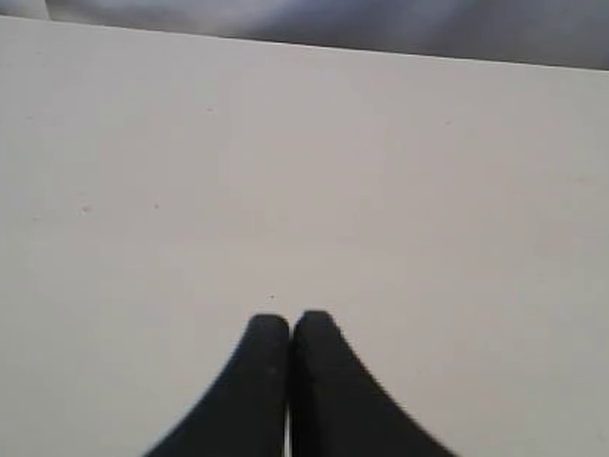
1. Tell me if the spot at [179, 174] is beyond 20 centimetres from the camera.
yes
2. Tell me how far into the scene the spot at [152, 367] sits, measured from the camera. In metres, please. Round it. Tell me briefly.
The distance between the lens and the spot at [152, 367] is 0.35 metres.
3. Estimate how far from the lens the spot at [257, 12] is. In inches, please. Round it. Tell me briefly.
The spot at [257, 12] lies at roughly 33 inches from the camera.
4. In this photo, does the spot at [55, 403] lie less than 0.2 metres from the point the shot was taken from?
no
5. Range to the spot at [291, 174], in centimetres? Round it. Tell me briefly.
The range from the camera to the spot at [291, 174] is 50 centimetres.
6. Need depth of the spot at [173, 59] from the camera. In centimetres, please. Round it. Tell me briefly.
The z-distance from the camera to the spot at [173, 59] is 64 centimetres.
